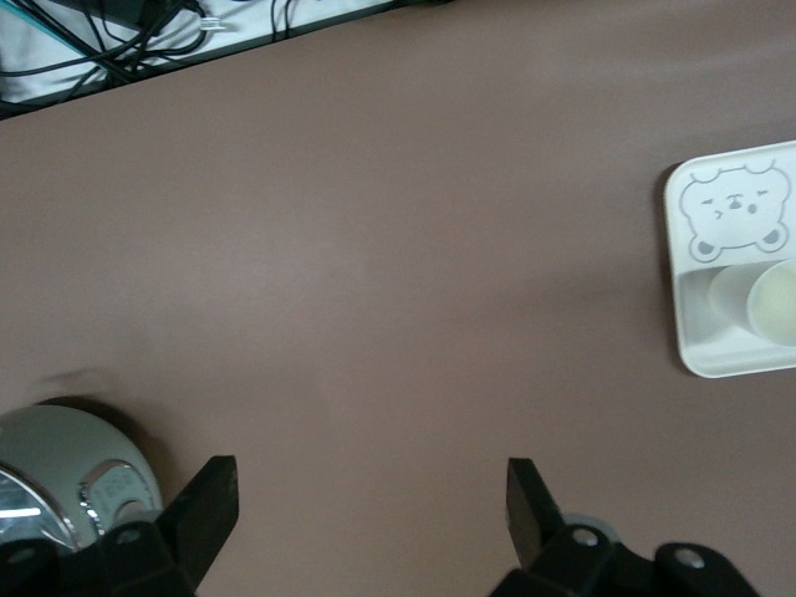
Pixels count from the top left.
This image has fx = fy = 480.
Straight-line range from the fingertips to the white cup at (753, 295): 0.396 meters.
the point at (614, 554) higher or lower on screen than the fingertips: Lower.
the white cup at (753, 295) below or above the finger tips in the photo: Above.
